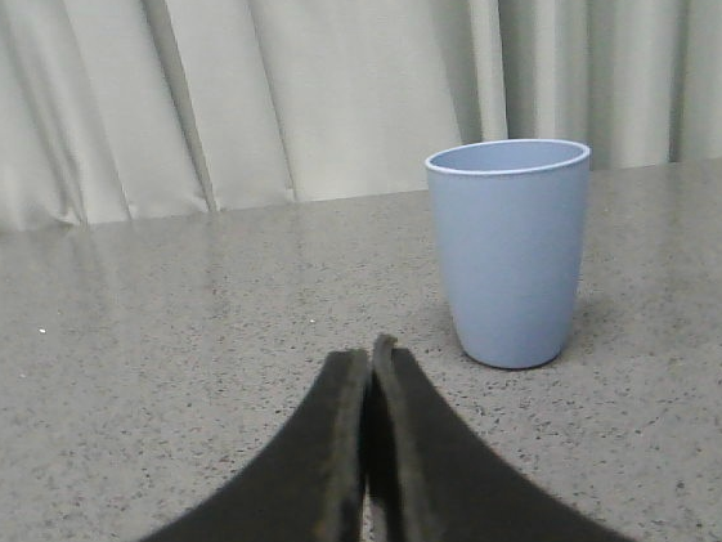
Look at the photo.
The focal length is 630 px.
Checking the surface at (x=104, y=300) against the surface at (x=242, y=475), the farther from the camera turns out to be the surface at (x=104, y=300).
In this photo, of the surface at (x=25, y=440) and the surface at (x=281, y=321), the more distant one is the surface at (x=281, y=321).
The direct distance between the surface at (x=602, y=84) and the surface at (x=25, y=440) works out to 0.638 m.
The estimated depth of the surface at (x=349, y=330) from the camera is 0.387 m.
In camera coordinates, the surface at (x=130, y=65) has a depth of 0.637 m.
